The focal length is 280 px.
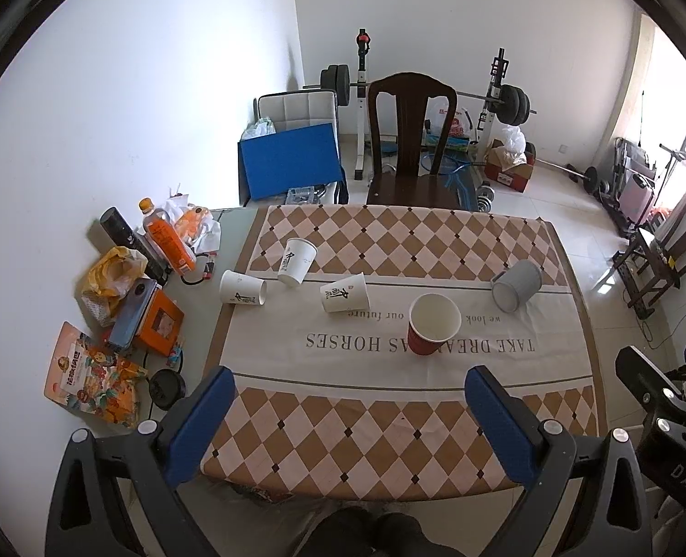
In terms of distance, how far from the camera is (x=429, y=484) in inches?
14.56

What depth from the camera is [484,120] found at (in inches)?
70.75

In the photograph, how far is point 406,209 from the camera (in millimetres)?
743

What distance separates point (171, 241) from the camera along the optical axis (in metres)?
0.57

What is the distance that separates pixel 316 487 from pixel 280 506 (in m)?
0.46

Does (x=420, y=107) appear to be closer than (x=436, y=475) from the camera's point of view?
No

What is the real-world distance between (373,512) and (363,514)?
5.27 inches

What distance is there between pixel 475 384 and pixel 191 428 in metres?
0.11

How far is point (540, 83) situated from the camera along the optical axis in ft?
4.97

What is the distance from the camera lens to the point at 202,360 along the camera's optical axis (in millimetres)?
525

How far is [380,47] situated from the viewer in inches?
63.29

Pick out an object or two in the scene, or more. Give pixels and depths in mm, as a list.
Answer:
- table (391, 433): 432 mm
- red cup (433, 326): 477 mm
- grey cup (515, 285): 498 mm
- orange bottle (166, 236): 544 mm
- dark wooden chair (409, 149): 1264 mm

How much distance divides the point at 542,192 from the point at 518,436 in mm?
2669

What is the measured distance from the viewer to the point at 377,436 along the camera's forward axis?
430mm

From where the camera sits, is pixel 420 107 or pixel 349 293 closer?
pixel 349 293

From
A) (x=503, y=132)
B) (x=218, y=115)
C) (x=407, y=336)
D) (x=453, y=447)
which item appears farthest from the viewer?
(x=503, y=132)

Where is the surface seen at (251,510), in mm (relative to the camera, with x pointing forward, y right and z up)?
(631, -299, -737)

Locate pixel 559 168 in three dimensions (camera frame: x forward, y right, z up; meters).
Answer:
(2.080, 2.208, 1.154)
